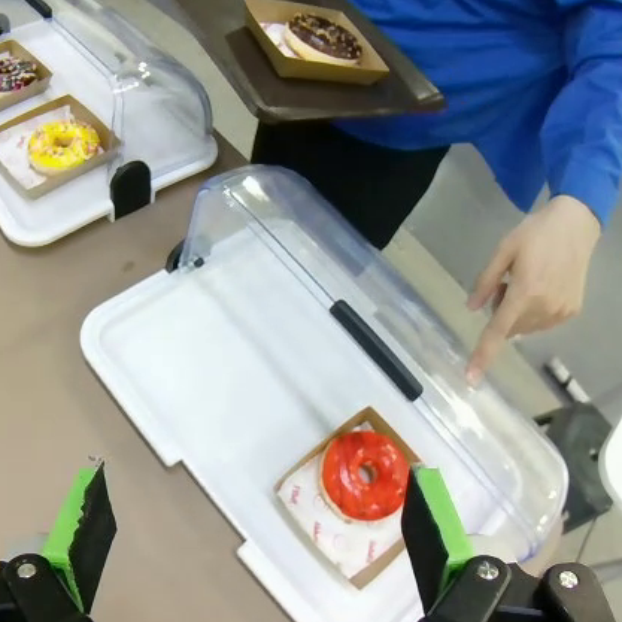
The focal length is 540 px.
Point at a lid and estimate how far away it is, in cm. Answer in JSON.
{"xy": [270, 206], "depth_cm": 45.3}
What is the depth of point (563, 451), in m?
1.242
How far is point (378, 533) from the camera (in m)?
0.515
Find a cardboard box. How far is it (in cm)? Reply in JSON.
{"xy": [261, 9], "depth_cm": 50.9}
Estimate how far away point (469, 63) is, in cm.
57.5
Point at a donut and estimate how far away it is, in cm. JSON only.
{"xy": [363, 464], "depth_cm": 52.2}
